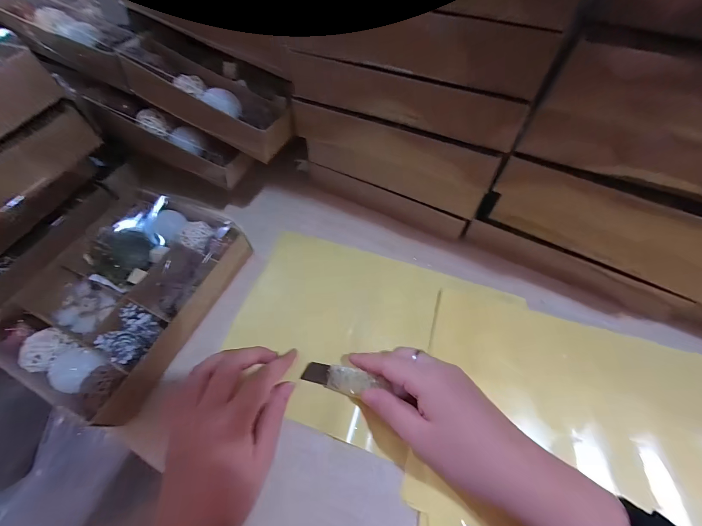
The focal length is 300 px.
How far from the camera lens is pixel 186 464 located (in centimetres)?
20.3

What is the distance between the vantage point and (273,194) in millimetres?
401

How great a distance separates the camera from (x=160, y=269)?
12.60 inches

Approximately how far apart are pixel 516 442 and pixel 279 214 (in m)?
0.33

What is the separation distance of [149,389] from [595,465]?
0.38m

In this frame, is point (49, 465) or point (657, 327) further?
point (49, 465)

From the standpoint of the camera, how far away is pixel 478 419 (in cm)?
19.9

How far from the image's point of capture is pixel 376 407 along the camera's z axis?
236 millimetres

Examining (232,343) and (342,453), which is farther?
(232,343)

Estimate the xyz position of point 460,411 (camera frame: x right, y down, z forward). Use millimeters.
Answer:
(74, 100, 202)

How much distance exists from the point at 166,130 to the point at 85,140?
0.285 ft

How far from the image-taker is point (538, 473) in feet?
0.59

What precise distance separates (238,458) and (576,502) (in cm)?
21.4

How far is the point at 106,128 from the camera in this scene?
339mm

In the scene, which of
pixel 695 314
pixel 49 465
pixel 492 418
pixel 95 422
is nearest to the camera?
pixel 492 418

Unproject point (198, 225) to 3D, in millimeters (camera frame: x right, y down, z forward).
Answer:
(-169, -41, 332)

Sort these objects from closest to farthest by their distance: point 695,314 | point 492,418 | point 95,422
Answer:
point 492,418, point 95,422, point 695,314

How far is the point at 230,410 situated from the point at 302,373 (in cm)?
7.4

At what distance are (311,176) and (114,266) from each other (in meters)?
0.24

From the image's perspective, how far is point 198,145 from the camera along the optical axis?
322 mm

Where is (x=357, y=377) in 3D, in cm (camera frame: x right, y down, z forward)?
(0.6, 10.1, 26.2)

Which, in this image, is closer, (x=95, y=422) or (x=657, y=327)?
(x=95, y=422)

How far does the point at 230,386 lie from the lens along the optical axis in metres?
0.24
